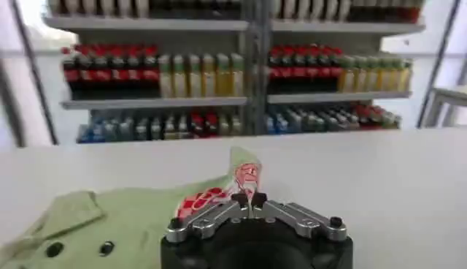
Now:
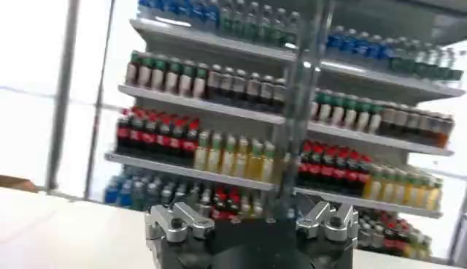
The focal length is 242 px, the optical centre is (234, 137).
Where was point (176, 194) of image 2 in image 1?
[152, 128]
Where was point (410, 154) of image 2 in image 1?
[382, 38]
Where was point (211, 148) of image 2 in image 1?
[175, 72]
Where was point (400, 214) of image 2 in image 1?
[373, 101]
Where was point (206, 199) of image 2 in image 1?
[183, 126]
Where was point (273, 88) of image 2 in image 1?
out of view
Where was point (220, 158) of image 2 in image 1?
[186, 82]
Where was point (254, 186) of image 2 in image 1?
[228, 103]
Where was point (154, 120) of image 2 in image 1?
[104, 55]
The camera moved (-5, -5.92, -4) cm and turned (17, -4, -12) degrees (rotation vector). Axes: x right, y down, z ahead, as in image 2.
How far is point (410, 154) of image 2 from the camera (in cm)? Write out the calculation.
Same point in image 1: (382, 38)
Lens distortion: small
Without the rotation = (382, 38) rotated by (-17, 4, 12) degrees = (407, 145)
Parallax in y = 145 - 154 = -9 px, too small to triangulate
Depth: about 169.5 cm
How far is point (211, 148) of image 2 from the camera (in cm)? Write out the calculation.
Same point in image 1: (175, 72)
Lens distortion: small
Without the rotation = (175, 72) rotated by (-17, 4, 12) degrees = (201, 137)
Parallax in y = 137 - 148 = -11 px
Pixels from centre = 137 - 137 = 0 px
Depth = (focal length * move down - pixels from centre * move ahead) / parallax = (242 * (-5.92) - 0 * (-4)) / (-11) = (-1432.64 - 0) / (-11) = -1432.64 / (-11) = 130.2 cm
